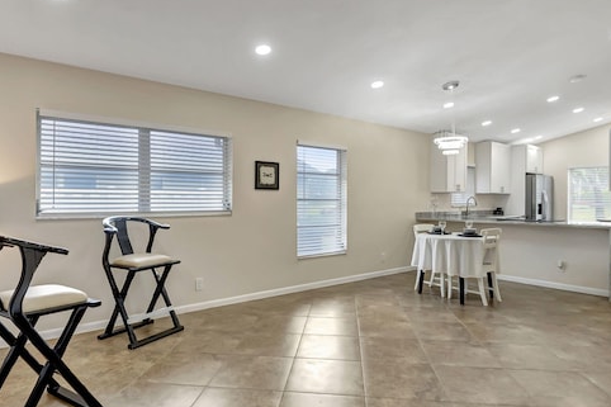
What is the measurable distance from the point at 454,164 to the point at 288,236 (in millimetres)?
3768

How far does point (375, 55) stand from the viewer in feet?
12.1

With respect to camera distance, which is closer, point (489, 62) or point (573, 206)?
point (489, 62)

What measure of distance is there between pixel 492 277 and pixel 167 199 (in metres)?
4.06

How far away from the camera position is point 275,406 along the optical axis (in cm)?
221

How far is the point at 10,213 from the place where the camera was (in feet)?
10.1

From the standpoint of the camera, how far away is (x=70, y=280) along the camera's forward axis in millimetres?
3339

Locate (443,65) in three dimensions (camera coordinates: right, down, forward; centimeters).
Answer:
(153, -154, 408)

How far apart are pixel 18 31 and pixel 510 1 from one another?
3934mm

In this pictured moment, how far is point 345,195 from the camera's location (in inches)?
221

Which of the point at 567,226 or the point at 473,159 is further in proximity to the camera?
the point at 473,159

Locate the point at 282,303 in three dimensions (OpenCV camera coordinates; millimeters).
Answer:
(-286, 1220, 4462)

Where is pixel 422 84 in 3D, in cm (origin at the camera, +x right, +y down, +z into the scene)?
(147, -149, 457)

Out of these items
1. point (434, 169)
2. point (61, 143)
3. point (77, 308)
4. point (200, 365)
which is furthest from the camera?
point (434, 169)

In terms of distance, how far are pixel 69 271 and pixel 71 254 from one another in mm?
161

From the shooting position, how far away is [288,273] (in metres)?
4.96

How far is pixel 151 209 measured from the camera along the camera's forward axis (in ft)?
12.7

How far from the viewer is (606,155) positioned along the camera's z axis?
777 centimetres

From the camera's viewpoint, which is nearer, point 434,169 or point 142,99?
point 142,99

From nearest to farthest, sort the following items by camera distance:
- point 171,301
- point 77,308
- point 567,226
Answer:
1. point 77,308
2. point 171,301
3. point 567,226

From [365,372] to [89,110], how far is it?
3347 millimetres

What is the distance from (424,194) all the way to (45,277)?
5907 mm

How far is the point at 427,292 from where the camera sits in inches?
200
